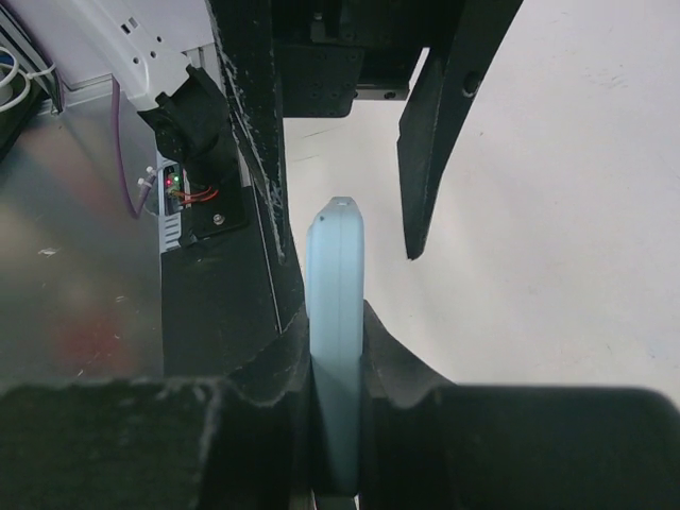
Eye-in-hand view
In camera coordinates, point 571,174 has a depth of 49.3cm.
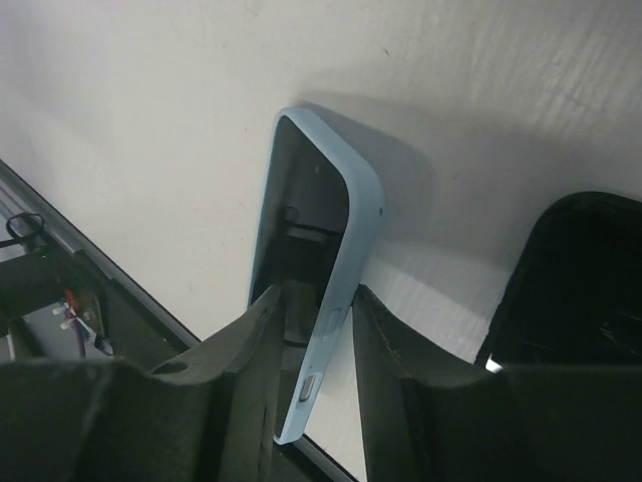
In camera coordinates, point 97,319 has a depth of 41.1cm.
